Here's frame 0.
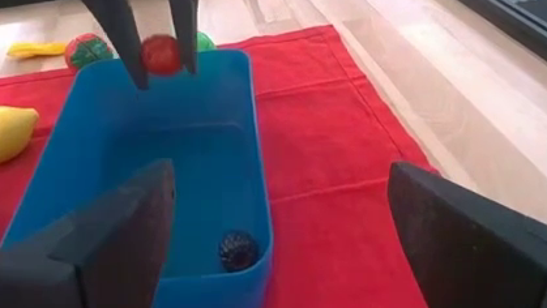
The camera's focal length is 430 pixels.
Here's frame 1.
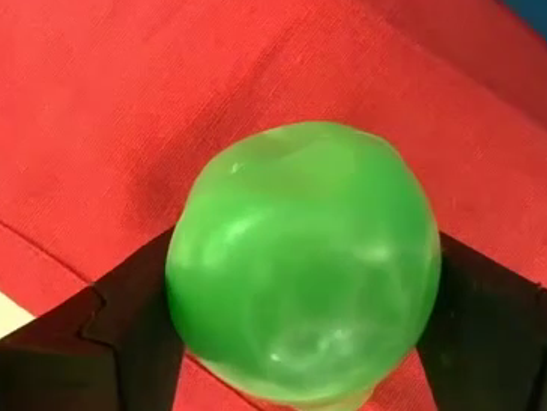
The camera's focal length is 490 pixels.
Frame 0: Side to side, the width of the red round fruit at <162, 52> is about 2.1 centimeters.
